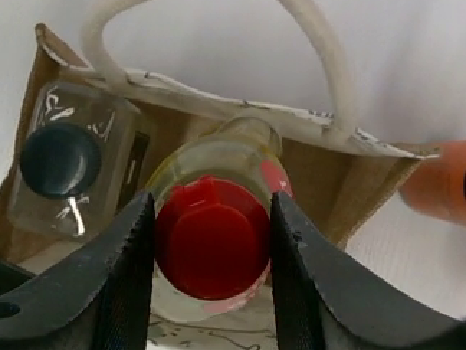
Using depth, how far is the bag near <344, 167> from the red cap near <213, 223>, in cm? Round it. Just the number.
31

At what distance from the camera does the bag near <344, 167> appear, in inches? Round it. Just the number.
17

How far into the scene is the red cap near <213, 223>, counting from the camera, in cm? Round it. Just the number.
13

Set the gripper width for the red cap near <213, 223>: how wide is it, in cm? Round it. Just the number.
3

